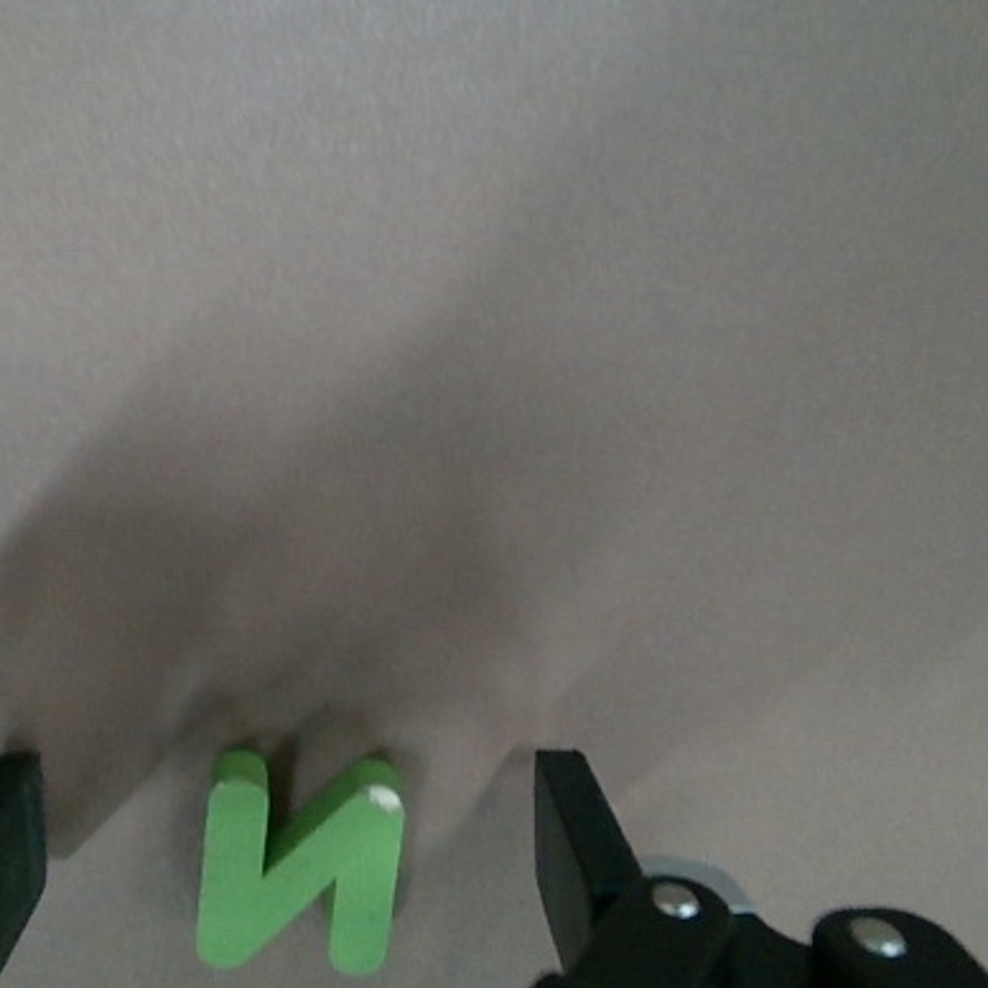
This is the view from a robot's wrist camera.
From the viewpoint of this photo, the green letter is 0.145 metres away.
